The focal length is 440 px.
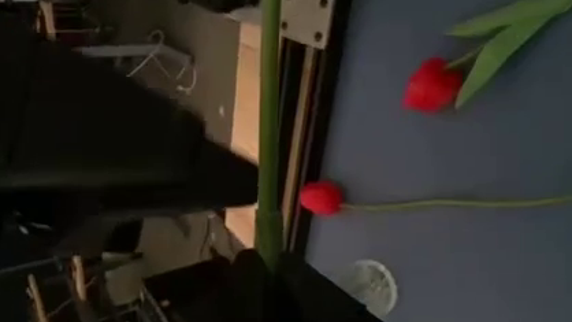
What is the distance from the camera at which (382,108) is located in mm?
414

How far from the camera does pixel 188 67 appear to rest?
260.4 cm

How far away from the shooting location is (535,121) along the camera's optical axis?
0.313m

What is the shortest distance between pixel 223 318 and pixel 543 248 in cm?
31.6

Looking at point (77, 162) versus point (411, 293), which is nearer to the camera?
point (77, 162)

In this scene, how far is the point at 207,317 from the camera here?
0.068m

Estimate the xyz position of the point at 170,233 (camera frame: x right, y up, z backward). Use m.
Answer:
(-0.897, -0.561, -3.339)

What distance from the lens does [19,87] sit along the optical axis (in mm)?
80

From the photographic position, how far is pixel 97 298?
3.798 meters

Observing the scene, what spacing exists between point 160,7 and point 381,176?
269.5 cm

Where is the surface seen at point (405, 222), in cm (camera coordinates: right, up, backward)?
(10.8, -5.6, -41.2)

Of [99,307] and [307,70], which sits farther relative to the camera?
[99,307]

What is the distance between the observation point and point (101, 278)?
433.5 centimetres

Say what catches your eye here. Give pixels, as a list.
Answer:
- tulip stem [270,110]

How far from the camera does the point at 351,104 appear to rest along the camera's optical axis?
44.5cm

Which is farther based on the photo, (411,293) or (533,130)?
(411,293)

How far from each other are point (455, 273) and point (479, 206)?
0.212 feet

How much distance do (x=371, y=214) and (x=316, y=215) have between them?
84 mm
